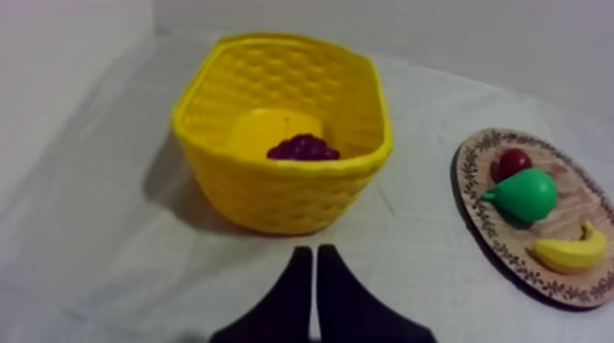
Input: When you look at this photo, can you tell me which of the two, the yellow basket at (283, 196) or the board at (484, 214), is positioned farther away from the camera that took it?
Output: the board
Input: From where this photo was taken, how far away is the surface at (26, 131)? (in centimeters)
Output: 36.2 centimeters
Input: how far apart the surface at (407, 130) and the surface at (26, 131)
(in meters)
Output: 0.538 meters
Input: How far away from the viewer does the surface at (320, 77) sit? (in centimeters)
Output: 44.4 centimeters
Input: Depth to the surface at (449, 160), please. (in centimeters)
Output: 45.3 centimeters
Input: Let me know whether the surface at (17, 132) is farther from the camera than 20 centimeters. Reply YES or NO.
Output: YES
